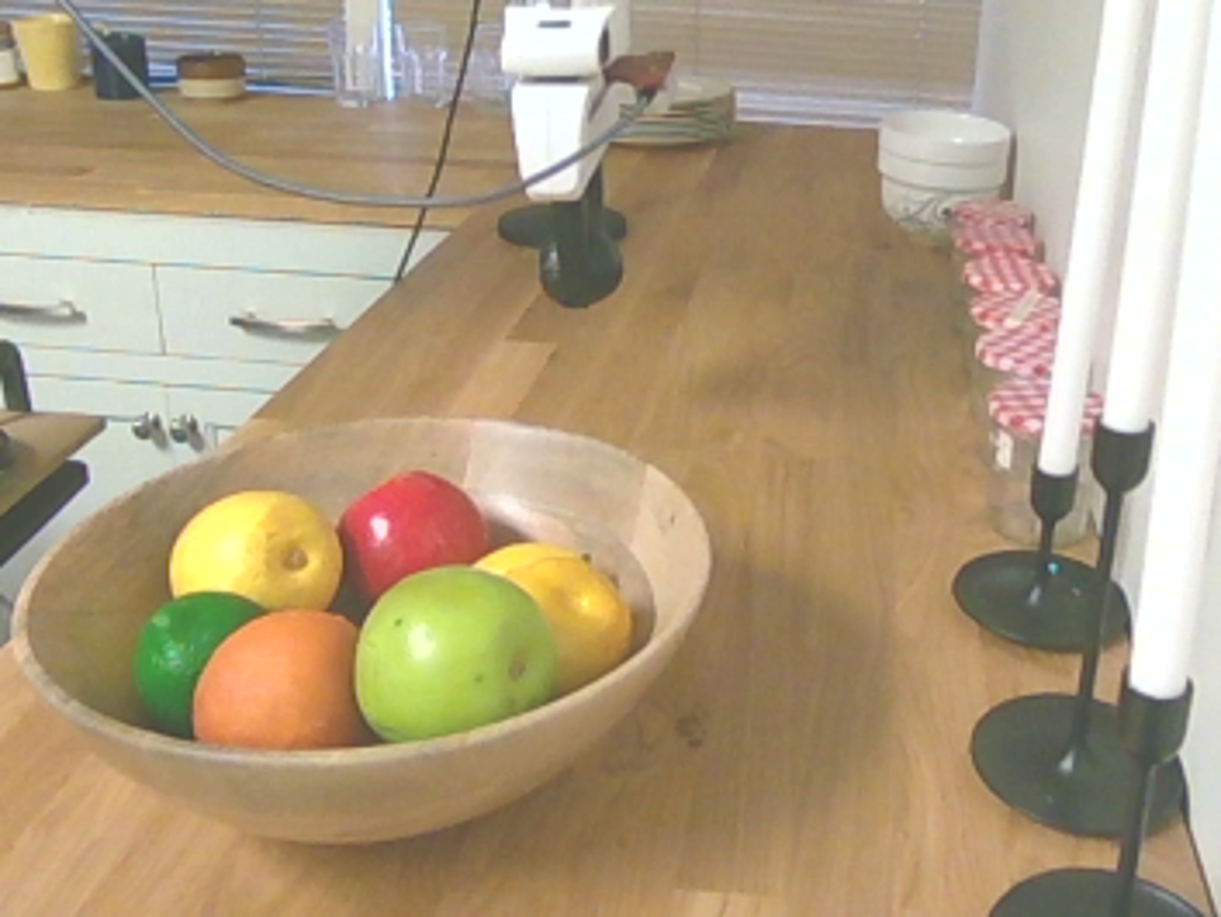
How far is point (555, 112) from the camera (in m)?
0.859
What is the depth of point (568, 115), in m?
0.859
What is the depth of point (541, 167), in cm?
86.7
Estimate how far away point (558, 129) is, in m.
0.860
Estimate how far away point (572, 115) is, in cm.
85.9
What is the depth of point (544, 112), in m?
0.859
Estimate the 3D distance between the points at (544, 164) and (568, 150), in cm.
1.8
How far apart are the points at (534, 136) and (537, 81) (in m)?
0.036
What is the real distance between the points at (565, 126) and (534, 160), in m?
0.031
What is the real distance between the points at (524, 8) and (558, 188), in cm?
12.5
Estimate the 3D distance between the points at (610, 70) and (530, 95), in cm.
8.7
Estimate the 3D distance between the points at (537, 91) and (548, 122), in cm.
2.1
